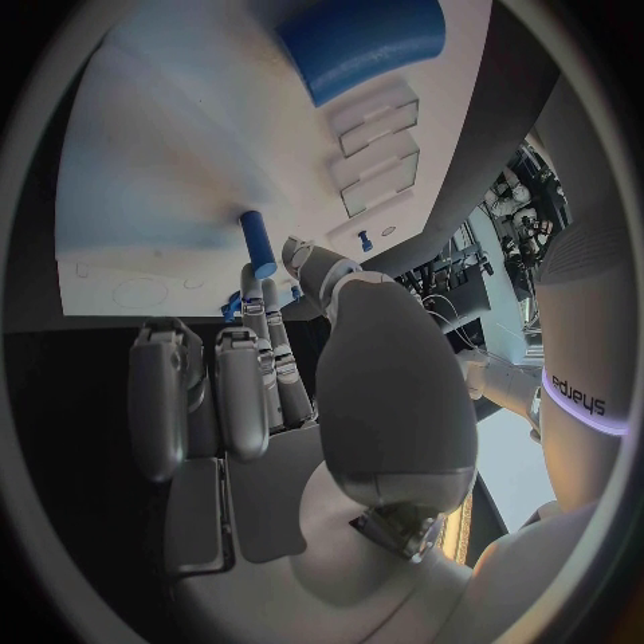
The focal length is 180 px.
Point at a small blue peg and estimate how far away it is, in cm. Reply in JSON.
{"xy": [258, 242], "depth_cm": 11.7}
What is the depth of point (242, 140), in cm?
7.5
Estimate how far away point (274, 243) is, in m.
0.18
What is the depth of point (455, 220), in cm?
31.6
